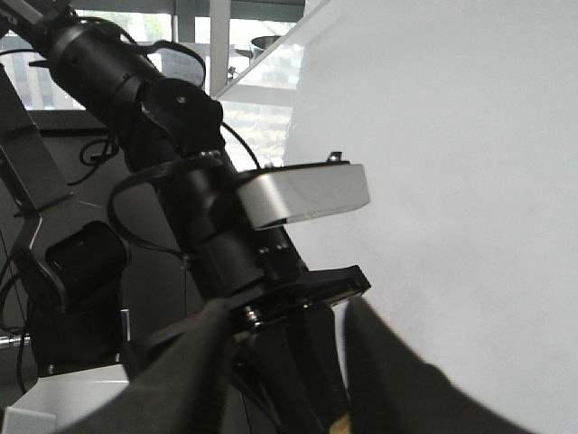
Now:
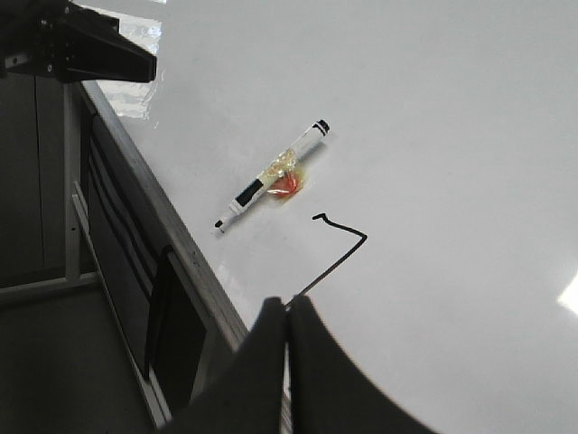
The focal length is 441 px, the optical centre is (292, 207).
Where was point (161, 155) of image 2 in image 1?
hidden
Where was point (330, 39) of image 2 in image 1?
[486, 166]
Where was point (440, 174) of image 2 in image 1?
out of view
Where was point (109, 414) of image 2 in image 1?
out of view
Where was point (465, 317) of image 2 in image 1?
out of view
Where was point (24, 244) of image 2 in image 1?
[171, 310]
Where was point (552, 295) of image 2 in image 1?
out of view
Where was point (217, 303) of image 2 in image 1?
out of view
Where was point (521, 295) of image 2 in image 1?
out of view
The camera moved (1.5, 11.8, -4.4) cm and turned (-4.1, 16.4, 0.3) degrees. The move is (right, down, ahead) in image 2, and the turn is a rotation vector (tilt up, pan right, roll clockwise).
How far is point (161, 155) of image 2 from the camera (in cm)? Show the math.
In image 1: hidden, so can't triangulate
Estimated depth ~ 51.3 cm
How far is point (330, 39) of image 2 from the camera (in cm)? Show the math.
In image 1: (486, 166)
Lens distortion: small
Without the rotation = (486, 166) rotated by (4.1, -16.4, -0.3) degrees = (350, 138)
Parallax in y = 138 - 39 = 99 px
Pixels from centre = 138 - 207 = -69 px
Depth = (focal length * move down - pixels from centre * move ahead) / parallax = (441 * 11.8 - (-69) * (-4.4)) / 99 = (5203.8 - 303.6) / 99 = 4900.2 / 99 = 49.5 cm
